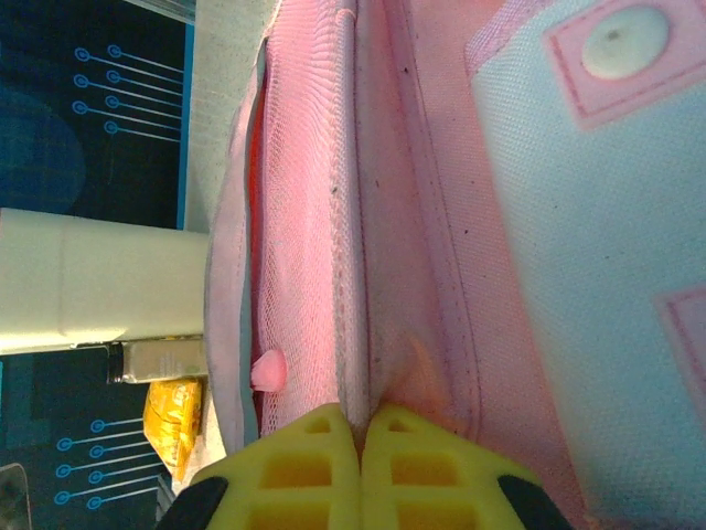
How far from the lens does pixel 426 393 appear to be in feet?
0.337

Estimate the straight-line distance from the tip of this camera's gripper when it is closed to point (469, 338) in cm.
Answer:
3.8

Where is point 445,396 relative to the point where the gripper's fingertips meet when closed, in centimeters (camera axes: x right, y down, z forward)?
(2.1, -0.3, 1.5)

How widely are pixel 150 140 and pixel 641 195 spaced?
68.5 centimetres

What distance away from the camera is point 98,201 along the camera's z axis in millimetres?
606

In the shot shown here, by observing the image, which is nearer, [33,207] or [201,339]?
[201,339]

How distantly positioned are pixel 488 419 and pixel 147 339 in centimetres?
43.9

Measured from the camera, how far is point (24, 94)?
1.816 ft

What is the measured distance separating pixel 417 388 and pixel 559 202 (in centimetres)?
5.4

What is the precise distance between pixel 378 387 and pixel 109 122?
0.670m

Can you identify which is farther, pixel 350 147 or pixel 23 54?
pixel 23 54

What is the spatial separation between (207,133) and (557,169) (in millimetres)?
528

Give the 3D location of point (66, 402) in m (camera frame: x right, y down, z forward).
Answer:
(-0.400, 0.185, 0.593)

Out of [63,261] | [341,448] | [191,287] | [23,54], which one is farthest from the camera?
[23,54]

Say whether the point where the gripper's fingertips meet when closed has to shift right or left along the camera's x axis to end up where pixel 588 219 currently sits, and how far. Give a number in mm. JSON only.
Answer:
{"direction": "right", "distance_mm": 49}

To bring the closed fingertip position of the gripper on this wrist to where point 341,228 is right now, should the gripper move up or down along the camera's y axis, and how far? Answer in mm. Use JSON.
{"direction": "up", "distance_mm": 44}

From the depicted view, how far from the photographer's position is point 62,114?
57.6 centimetres

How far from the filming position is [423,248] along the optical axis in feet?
0.384

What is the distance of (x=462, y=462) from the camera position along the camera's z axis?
0.067 meters

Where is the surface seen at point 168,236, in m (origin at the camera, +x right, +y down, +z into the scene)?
(-0.207, -0.036, 0.479)

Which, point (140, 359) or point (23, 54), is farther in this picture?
point (23, 54)

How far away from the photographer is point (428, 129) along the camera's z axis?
127mm

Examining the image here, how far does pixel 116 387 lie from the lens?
629mm

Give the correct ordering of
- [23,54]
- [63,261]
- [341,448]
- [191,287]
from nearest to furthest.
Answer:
[341,448]
[63,261]
[191,287]
[23,54]

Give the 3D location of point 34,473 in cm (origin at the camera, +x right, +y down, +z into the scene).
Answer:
(-43.1, 27.4, 57.6)

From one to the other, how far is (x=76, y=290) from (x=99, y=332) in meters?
0.046

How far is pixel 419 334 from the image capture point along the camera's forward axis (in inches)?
4.14
